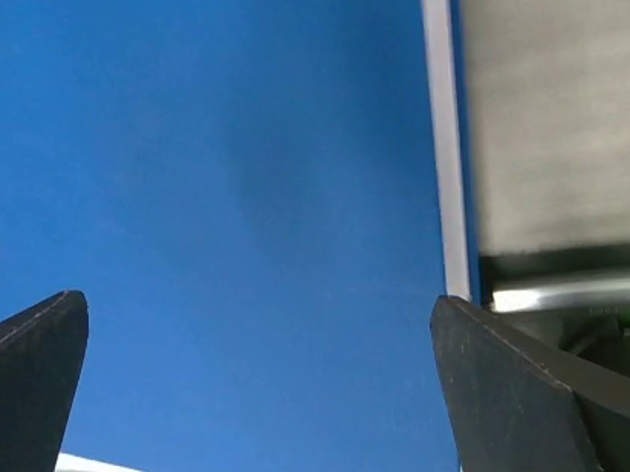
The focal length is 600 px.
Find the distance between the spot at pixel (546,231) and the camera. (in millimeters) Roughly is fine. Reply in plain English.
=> 282 millimeters, roughly.
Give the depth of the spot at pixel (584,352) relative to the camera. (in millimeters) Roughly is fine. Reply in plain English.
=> I'd say 275 millimeters.
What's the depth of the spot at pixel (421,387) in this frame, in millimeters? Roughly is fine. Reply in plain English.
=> About 247 millimeters.
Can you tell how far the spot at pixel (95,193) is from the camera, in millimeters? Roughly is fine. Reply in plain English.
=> The spot at pixel (95,193) sits about 252 millimeters away.
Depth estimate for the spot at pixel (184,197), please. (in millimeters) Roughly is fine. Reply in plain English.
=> Estimated at 240 millimeters.
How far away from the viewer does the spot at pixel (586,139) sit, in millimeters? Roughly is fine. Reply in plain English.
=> The camera is 262 millimeters from the spot at pixel (586,139).
